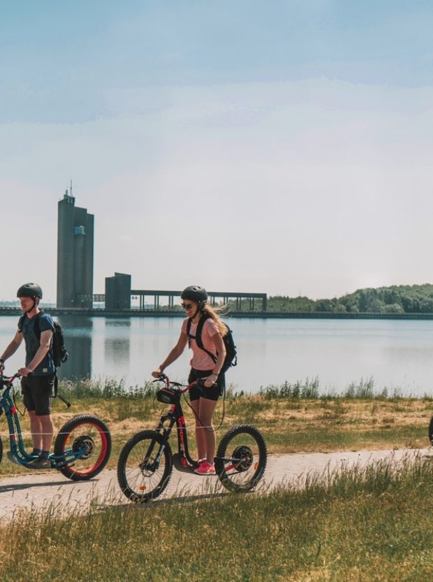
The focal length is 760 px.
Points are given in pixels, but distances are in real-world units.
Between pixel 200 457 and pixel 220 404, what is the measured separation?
10.4 metres

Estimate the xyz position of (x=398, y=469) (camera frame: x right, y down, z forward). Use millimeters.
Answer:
(1941, 1904, 8078)

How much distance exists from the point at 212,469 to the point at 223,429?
20.5 ft

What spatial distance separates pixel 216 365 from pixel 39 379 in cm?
198

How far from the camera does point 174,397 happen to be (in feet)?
24.1

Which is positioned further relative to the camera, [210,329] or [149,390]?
[149,390]

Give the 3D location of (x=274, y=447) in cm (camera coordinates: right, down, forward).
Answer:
(82, 218, 1059)

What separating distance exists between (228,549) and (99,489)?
8.55 ft

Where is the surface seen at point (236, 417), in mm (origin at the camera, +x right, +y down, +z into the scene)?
(428, 2708, 16266)

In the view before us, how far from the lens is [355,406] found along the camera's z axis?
19.1 m

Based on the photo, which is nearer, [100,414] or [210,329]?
[210,329]

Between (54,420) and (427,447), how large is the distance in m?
7.94

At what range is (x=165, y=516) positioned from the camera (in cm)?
632

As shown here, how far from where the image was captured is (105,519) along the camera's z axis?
6.11 metres

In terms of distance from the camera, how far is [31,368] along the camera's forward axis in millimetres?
7867

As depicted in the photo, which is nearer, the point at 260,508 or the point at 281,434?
the point at 260,508

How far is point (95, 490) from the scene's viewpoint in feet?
25.3

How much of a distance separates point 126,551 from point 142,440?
1.64 m

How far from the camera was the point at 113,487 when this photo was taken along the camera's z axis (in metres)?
7.27

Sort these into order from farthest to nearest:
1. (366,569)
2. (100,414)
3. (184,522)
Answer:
(100,414) → (184,522) → (366,569)

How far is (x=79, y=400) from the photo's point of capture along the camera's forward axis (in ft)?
65.0

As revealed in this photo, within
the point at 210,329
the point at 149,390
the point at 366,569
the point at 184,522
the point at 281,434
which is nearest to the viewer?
the point at 366,569

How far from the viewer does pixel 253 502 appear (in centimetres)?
679
